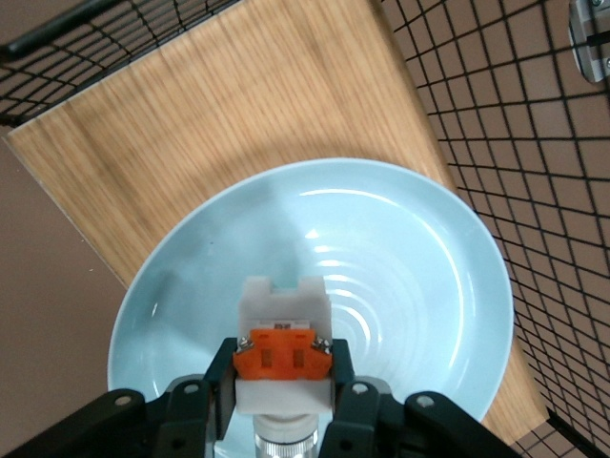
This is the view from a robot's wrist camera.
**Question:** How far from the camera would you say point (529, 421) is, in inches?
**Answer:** ~9.2 in

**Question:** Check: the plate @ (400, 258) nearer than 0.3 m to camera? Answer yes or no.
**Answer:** yes

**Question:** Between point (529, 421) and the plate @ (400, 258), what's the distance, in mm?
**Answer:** ~158 mm

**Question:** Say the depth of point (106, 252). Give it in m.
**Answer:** ~0.152 m

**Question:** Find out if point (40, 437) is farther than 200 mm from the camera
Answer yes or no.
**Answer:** no

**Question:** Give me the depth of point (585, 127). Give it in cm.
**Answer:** ~12.4 cm

